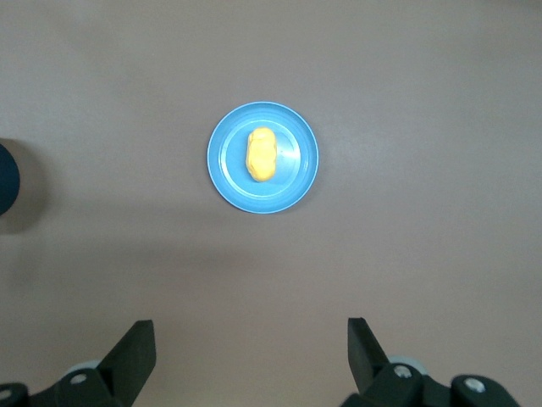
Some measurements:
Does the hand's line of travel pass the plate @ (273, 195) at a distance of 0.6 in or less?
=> No
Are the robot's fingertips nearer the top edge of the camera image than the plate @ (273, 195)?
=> No
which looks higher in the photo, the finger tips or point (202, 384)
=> The finger tips
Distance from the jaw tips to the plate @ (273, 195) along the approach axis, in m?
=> 0.443 m
